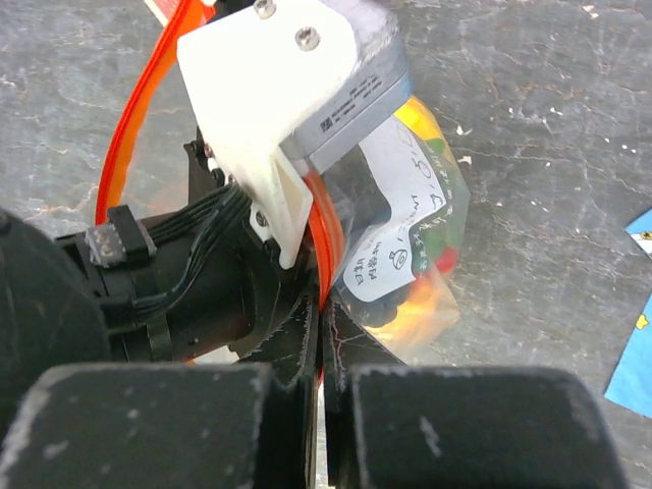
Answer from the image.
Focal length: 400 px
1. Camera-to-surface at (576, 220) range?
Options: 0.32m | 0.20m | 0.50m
0.32m
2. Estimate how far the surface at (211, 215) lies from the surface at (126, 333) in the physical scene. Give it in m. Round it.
0.05m
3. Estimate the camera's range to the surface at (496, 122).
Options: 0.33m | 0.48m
0.33m
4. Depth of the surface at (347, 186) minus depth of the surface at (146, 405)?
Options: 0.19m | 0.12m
0.12m
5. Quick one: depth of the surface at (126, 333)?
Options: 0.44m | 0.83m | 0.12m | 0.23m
0.12m
